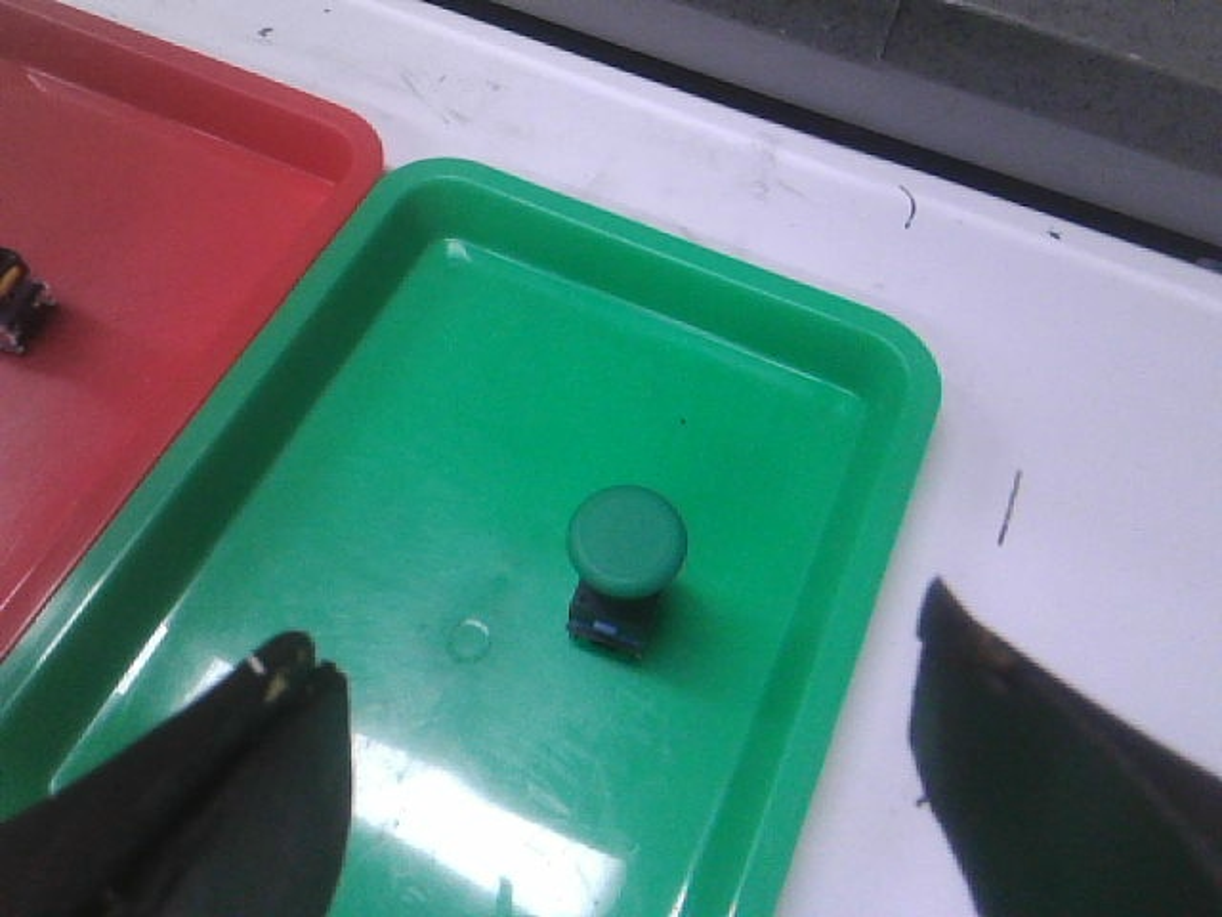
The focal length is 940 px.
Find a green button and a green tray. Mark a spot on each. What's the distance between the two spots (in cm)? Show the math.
Green button: at (625, 533), depth ≈ 29.5 cm
Green tray: at (499, 352), depth ≈ 41.5 cm
Difference across the image ≈ 8.6 cm
Depth difference = 41.5 − 29.5 = 12.0 cm
Straight-line distance = √(difference across the image² + depth difference²) = √(8.6² + 12.0²) = 14.8 cm
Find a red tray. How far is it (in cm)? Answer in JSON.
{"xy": [176, 182], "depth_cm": 44.9}
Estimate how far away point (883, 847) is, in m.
0.325
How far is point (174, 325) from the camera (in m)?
0.409
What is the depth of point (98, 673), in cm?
33.0
